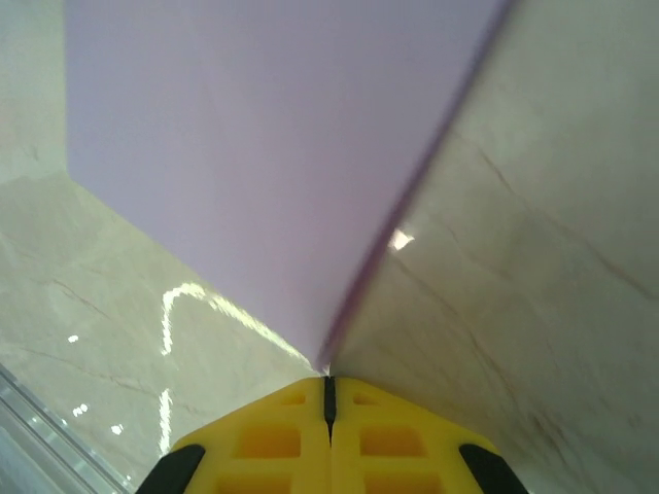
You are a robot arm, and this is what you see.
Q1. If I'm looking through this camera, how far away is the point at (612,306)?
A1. The depth is 5.9 centimeters.

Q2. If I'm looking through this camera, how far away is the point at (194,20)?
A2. The depth is 8.0 centimeters.

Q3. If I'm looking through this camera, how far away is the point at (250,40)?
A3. The depth is 7.5 centimeters.

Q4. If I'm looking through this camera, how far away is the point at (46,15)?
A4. The depth is 10.3 centimeters.

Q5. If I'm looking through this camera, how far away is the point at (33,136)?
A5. The depth is 12.6 centimeters.

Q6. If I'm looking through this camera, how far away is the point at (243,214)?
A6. The depth is 9.1 centimeters.

